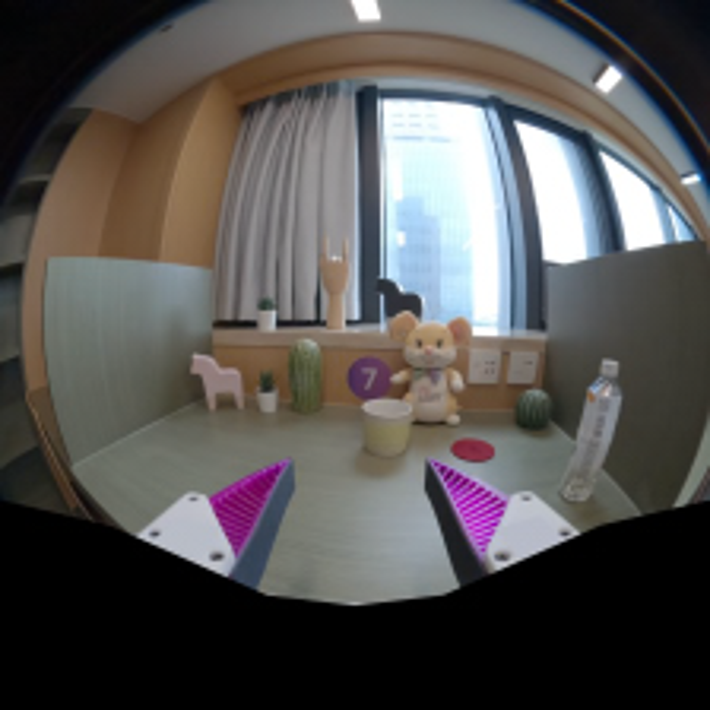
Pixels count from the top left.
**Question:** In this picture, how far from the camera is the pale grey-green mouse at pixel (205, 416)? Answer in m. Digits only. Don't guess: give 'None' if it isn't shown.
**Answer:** None

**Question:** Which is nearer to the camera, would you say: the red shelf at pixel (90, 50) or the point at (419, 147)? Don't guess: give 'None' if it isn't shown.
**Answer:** None

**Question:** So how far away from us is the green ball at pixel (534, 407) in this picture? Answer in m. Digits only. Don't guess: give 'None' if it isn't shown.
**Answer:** 0.531

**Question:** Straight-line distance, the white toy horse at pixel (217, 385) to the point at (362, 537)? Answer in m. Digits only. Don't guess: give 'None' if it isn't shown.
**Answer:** 0.561

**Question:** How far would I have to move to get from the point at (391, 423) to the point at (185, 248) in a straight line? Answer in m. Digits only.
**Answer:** 1.014

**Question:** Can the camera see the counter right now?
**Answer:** Yes.

